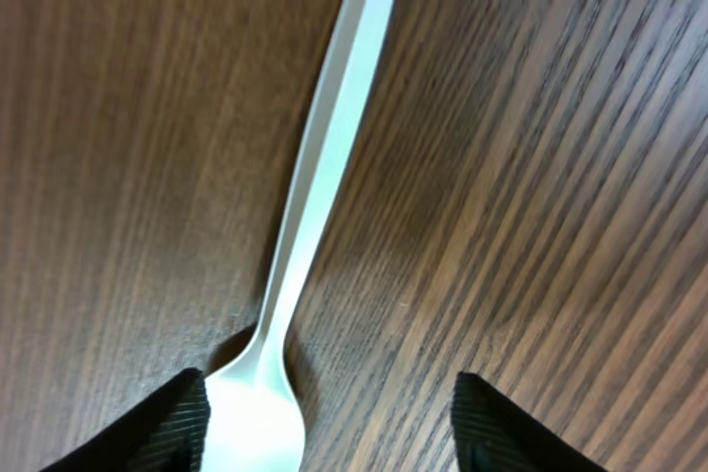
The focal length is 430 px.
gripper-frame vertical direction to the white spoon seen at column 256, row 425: down
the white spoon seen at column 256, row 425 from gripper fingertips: 4.3 centimeters
